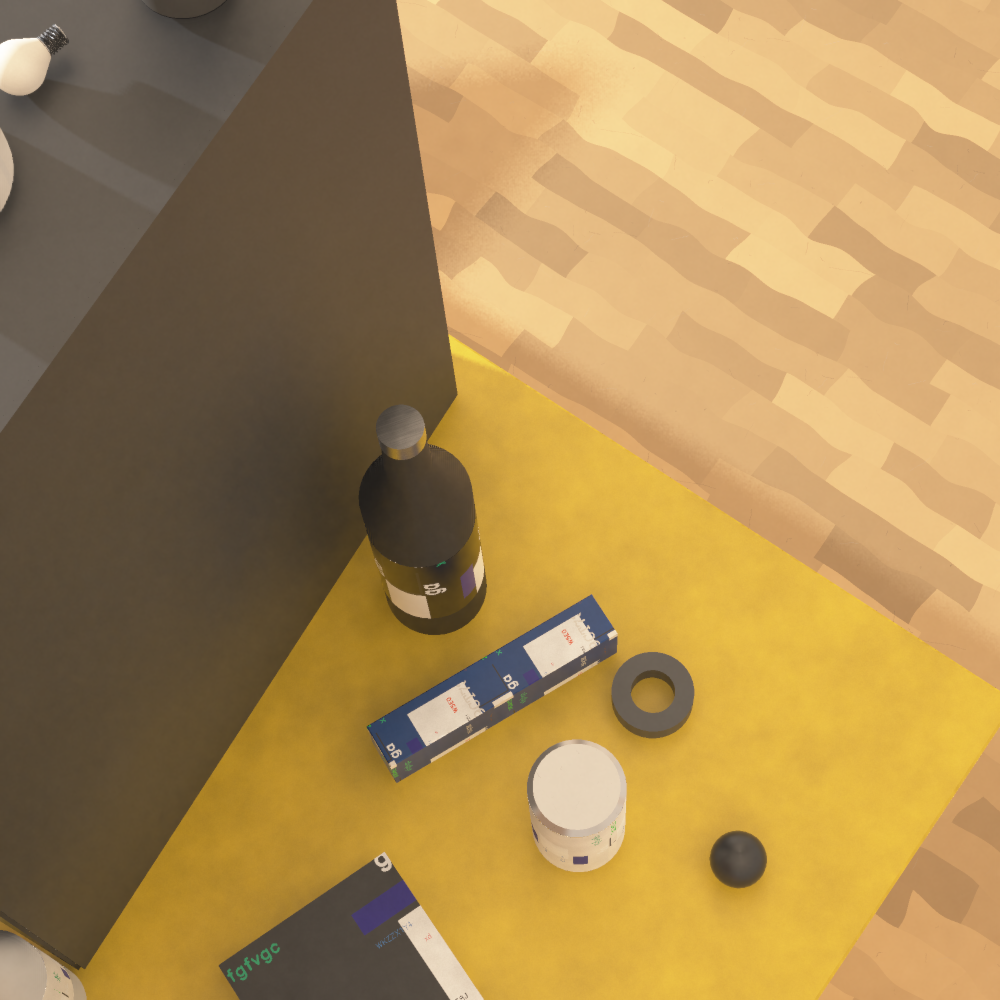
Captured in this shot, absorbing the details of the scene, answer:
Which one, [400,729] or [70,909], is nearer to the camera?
[70,909]

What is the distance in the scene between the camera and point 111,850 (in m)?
1.419

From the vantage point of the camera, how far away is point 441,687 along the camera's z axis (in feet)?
4.944

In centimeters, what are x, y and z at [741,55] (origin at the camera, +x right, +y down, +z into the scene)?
(29.8, -54.9, 262.3)

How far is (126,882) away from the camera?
1.482 metres

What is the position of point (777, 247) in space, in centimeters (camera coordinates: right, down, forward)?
(33.0, -30.0, 252.4)

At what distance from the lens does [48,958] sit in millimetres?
1410

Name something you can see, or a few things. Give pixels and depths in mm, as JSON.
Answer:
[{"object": "can", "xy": [577, 805], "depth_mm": 1396}, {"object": "ball", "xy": [738, 859], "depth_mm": 1461}]

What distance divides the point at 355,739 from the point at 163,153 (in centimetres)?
62.0

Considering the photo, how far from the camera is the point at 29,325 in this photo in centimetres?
100.0

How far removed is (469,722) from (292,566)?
16.7 cm

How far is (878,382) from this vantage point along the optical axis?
245.5 cm

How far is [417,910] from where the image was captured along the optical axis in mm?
1470

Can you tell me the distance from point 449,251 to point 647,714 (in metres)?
1.128

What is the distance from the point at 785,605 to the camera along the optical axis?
156.7cm

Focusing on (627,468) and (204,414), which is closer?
(204,414)

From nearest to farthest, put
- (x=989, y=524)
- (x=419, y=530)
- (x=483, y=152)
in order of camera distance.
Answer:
(x=419, y=530) → (x=989, y=524) → (x=483, y=152)

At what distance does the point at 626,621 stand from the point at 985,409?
3.290 feet
